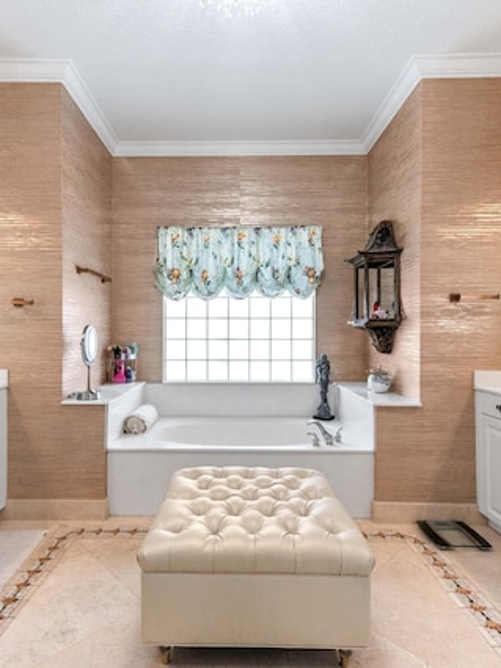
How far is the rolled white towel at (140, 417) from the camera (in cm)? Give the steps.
Endpoints: (124, 434), (156, 408)
True size: about 30.2 cm
Size in the image = sqrt((156 - 124)^2 + (434 - 408)^2) = 41 px
Focal length: about 460 px
Distance from the camera = focal length * true size / size in the image = 460 * 30.2 / 41 = 338.8 cm
